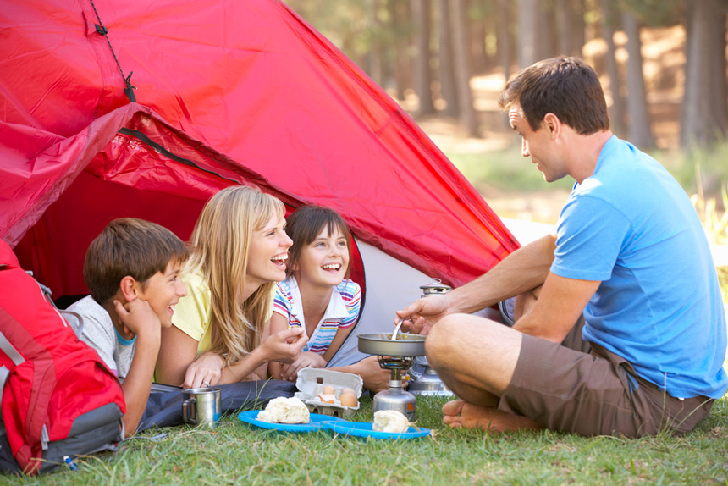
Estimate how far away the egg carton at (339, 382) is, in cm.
316.3
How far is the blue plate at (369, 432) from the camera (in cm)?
259.0
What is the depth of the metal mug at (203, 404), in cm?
275.8
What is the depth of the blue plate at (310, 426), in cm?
267.2
